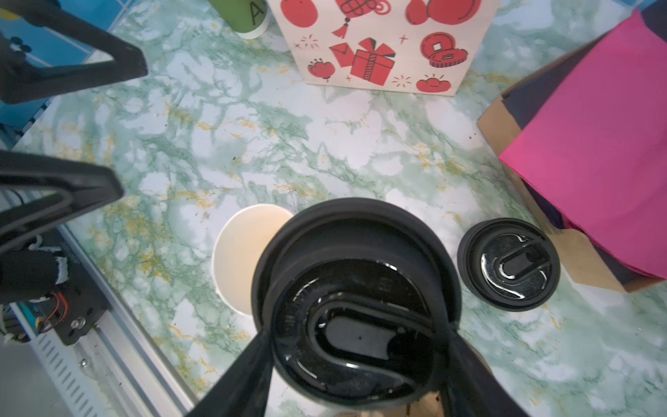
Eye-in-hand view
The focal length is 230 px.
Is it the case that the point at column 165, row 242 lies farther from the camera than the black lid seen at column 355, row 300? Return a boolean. true
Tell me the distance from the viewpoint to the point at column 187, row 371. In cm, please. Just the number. 29.6
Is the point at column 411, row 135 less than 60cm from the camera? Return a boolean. true
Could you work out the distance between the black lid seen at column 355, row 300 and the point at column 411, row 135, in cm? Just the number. 26.0
